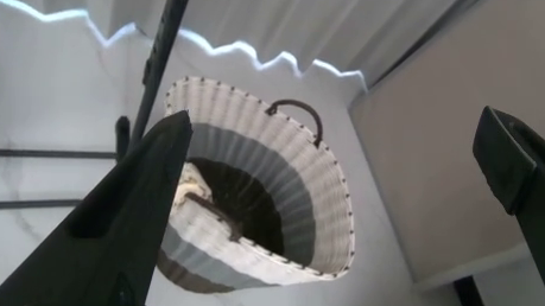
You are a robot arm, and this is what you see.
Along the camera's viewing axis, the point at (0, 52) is 3.8ft out.
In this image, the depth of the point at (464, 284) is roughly 4.7ft.
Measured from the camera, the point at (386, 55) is 5.4ft away.
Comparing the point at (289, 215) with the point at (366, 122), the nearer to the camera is the point at (289, 215).
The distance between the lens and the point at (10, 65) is 3.8ft.
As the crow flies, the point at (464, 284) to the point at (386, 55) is 3.2ft.
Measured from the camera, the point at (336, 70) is 5.7ft away.
